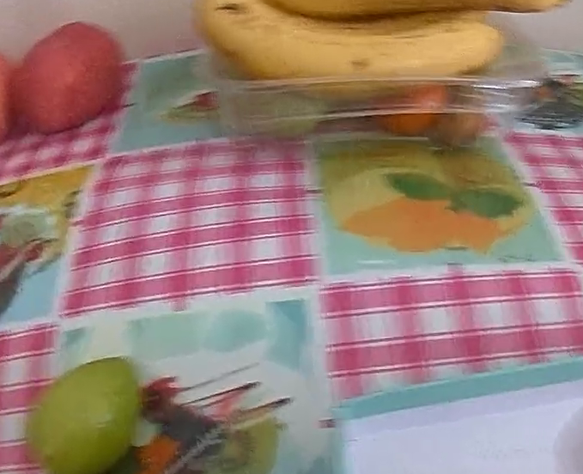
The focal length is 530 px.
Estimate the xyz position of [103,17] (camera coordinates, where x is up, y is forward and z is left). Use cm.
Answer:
(18.1, 37.9, 15.4)

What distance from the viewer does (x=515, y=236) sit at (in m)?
0.24

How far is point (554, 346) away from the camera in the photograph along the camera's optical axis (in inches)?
8.00

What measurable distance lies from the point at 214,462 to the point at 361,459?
5.6 cm

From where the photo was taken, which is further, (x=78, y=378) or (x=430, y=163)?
(x=430, y=163)

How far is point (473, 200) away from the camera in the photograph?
0.26m

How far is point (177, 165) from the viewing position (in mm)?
300

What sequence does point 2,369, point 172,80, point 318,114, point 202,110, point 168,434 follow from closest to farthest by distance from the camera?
point 168,434 < point 2,369 < point 318,114 < point 202,110 < point 172,80

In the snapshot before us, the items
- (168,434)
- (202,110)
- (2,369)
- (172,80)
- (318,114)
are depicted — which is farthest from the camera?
(172,80)

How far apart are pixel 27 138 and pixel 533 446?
1.222ft

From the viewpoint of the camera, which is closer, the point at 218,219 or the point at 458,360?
the point at 458,360

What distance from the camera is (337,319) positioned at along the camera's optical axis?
0.718 ft

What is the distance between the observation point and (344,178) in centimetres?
27.9

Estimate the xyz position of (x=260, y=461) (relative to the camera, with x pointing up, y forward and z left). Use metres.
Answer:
(-0.082, 0.183, 0.013)

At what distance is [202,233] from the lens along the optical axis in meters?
0.26

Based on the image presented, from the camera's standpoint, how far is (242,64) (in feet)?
0.84

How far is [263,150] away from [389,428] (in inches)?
7.12

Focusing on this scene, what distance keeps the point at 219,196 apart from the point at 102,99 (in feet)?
0.46

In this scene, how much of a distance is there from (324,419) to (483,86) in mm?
177

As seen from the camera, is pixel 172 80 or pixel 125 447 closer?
pixel 125 447

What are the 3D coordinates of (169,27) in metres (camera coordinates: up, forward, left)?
(0.170, 0.391, 0.101)

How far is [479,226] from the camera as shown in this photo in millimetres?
247

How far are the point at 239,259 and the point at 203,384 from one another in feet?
0.20
